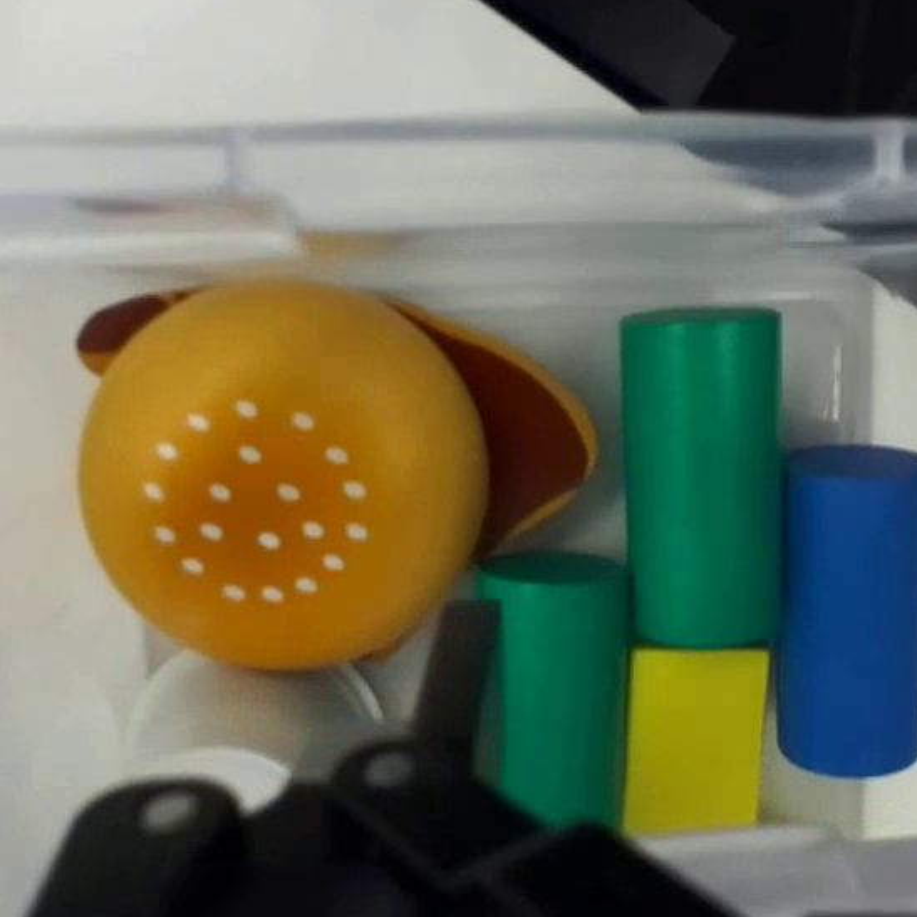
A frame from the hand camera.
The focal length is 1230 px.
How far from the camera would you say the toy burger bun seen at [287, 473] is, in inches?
7.8 in
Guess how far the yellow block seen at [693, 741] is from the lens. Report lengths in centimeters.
24.1 cm
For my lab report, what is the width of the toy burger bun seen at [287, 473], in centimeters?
6.7 cm
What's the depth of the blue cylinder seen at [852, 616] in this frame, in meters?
0.233 m
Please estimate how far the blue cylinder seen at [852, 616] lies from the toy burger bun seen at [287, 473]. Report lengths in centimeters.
10.7 cm
